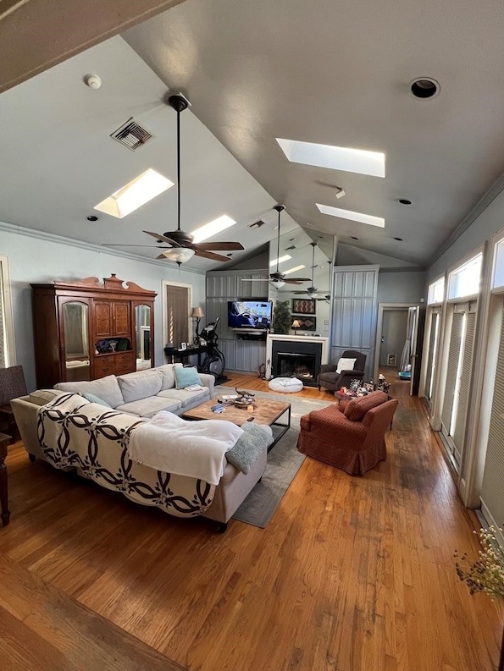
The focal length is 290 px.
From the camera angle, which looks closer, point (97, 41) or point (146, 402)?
point (97, 41)

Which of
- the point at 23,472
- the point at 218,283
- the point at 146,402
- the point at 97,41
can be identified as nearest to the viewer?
the point at 97,41

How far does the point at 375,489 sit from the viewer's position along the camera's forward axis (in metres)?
2.90

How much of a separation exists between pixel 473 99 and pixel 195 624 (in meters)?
3.23

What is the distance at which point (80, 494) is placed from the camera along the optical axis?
2726 mm

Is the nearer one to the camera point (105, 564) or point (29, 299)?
point (105, 564)

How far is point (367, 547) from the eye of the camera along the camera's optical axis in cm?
215

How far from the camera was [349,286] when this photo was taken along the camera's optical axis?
23.2 ft

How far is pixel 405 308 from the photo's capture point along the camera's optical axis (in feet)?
22.0

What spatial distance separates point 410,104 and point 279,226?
4634mm

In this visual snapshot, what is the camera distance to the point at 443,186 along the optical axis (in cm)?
262

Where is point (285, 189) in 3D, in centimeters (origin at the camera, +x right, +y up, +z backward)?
(48, 207, -427)

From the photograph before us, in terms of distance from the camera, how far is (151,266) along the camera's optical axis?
6533mm

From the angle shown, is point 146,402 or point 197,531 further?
point 146,402

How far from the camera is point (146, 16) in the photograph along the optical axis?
713 mm

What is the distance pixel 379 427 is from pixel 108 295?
4.42 meters

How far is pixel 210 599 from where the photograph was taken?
1731mm

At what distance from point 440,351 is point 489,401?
6.60 feet

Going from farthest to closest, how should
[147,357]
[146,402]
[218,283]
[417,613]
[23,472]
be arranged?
[218,283], [147,357], [146,402], [23,472], [417,613]

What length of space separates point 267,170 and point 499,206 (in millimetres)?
2463

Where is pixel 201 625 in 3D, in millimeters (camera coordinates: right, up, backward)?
(-285, -1636, -1585)

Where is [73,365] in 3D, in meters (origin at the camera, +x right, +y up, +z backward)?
(-2.66, -0.47, -4.35)

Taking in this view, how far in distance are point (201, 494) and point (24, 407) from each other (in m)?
2.14
